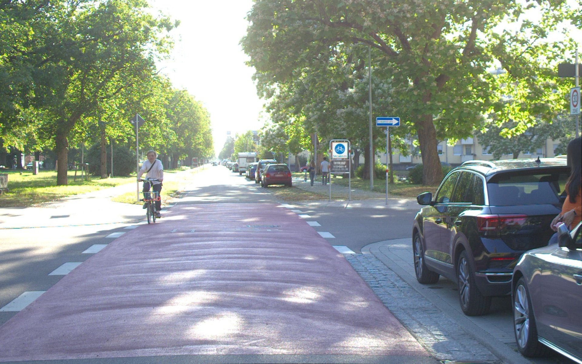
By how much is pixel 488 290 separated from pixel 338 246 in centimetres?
879

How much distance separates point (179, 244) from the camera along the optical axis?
1846cm

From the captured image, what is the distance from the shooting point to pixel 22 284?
1345cm

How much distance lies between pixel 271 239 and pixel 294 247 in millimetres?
1807

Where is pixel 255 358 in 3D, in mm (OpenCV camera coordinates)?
(-265, 1438, 8332)

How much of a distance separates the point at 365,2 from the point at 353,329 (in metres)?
29.3

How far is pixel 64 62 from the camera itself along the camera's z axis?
44.5m

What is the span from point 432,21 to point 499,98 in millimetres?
4575

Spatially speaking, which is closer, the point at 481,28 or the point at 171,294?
the point at 171,294

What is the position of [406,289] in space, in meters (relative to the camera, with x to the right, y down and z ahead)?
(1.46, 1.38, 12.97)

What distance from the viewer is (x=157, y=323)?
10.2m

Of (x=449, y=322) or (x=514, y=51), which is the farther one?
(x=514, y=51)

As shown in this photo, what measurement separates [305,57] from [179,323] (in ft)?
109

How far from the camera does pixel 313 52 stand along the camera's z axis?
143ft

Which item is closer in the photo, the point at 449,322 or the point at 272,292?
the point at 449,322

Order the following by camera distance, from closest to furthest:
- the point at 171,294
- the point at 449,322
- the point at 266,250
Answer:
the point at 449,322 < the point at 171,294 < the point at 266,250

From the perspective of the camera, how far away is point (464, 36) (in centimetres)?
4671

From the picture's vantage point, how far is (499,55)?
137 feet

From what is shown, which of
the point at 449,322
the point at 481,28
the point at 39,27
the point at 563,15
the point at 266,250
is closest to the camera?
the point at 449,322

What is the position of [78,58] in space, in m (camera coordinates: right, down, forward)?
(-8.79, -4.95, 43.26)

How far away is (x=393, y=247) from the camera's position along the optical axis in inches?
733

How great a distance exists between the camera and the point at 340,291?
12.6 meters

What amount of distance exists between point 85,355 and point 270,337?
167 centimetres
